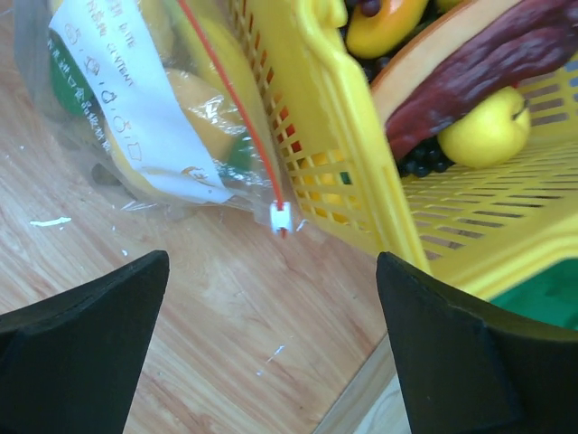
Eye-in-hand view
Out of the surface at (536, 291) and the surface at (51, 372), closest to the camera is the surface at (51, 372).
From where the picture was taken, the surface at (97, 392) is about 0.094m away.
Measured from the camera, the closer of the surface at (373, 394) and the surface at (98, 287) is the surface at (98, 287).
The distance from the camera to the surface at (420, 287) is 0.103m.
